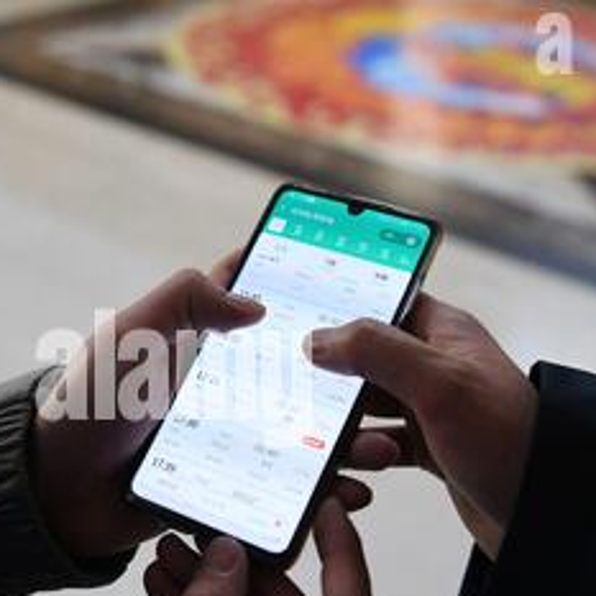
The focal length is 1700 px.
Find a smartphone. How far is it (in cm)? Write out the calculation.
Pixel: (267, 379)
Edge pixels: (200, 533), (367, 200)
Apparent size = sqrt((367 - 200)^2 + (533 - 200)^2) = 373 px
Physical size ≈ 15.1 cm
Distance = focal length * physical size / apparent size = 1700 * 15.1 / 373 = 68.8 cm
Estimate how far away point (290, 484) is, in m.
0.66
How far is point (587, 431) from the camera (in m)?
0.60
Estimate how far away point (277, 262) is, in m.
0.71
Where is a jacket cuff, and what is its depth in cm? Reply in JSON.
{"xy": [538, 546], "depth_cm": 59.5}
